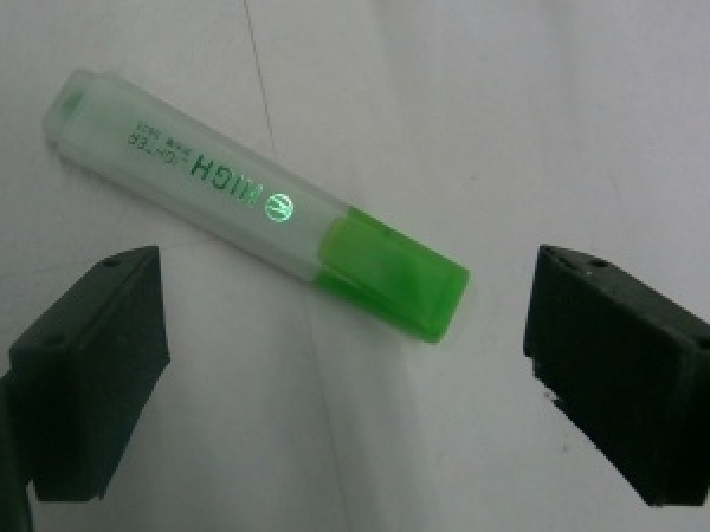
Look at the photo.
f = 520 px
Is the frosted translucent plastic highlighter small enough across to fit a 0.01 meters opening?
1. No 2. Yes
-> 1. No
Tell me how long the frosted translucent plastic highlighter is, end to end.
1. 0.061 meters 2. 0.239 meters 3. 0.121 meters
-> 3. 0.121 meters
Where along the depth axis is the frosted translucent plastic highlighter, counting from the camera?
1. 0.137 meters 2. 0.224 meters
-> 1. 0.137 meters
